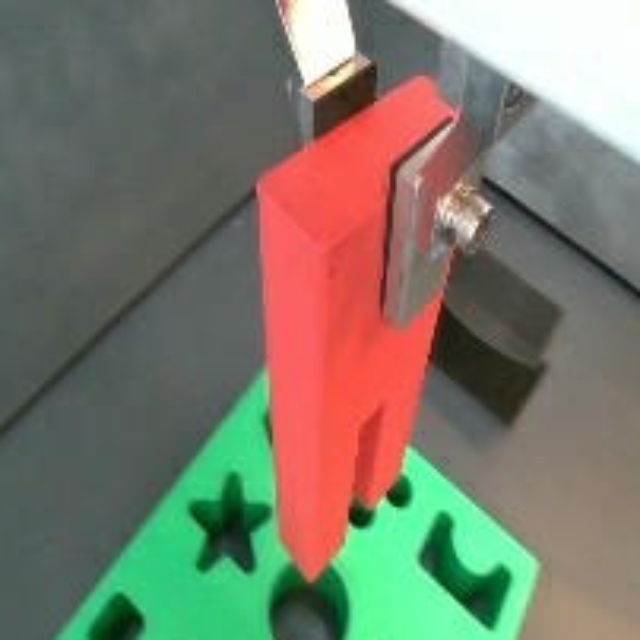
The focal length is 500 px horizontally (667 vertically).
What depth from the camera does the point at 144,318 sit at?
18.34 inches

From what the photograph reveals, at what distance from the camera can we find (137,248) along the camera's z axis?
0.468 metres

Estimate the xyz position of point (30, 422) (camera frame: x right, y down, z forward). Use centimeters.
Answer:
(-23.4, 6.3, 40.5)

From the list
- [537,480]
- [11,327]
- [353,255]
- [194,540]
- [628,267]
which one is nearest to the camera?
[353,255]

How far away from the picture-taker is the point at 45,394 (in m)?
0.418

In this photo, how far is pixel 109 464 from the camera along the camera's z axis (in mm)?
395

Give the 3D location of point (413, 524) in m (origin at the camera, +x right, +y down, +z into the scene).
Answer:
(0.067, 0.109, 0.345)

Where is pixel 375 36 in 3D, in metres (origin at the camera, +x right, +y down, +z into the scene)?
(0.073, -0.279, 0.662)

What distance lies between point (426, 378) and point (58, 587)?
0.326 meters

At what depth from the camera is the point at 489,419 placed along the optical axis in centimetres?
45.5

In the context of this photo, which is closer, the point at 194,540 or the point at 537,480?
the point at 194,540

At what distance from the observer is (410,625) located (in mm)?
312

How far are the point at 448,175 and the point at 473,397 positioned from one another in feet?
1.237

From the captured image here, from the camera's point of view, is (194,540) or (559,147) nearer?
(194,540)

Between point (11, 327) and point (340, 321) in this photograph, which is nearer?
point (340, 321)

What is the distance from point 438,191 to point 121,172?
0.407m

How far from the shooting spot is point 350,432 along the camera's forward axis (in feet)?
0.560

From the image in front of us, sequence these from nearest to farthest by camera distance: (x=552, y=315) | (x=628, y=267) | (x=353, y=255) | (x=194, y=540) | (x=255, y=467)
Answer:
(x=353, y=255) < (x=194, y=540) < (x=255, y=467) < (x=552, y=315) < (x=628, y=267)

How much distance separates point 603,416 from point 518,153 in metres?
0.258

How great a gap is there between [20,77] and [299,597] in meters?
0.372

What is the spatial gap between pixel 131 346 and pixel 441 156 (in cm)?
39.1

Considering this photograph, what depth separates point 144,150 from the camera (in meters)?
0.471

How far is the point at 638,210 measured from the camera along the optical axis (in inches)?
21.70
